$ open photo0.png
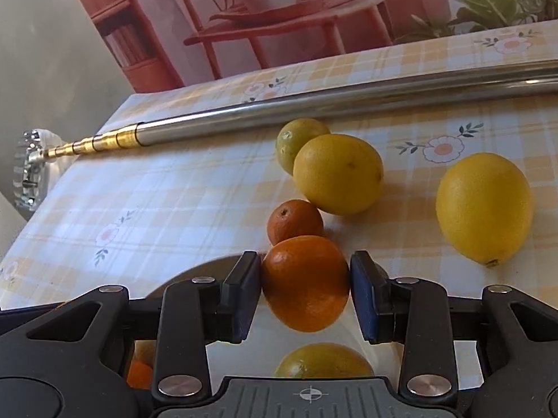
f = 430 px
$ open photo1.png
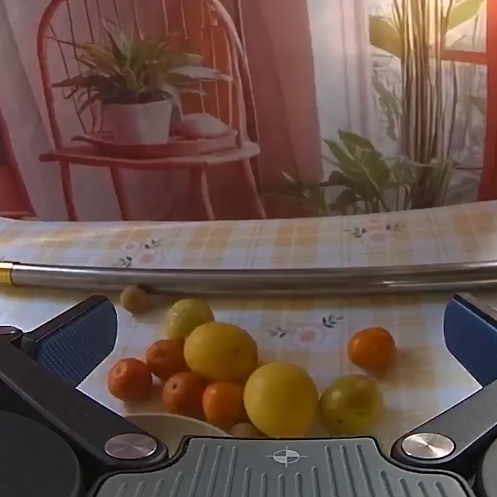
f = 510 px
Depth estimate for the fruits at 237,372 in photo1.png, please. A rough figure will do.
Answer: Maybe 15 in.
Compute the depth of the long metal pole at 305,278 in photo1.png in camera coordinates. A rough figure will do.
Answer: It's 19 in away.
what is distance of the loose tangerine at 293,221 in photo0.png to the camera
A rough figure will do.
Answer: About 11 in.
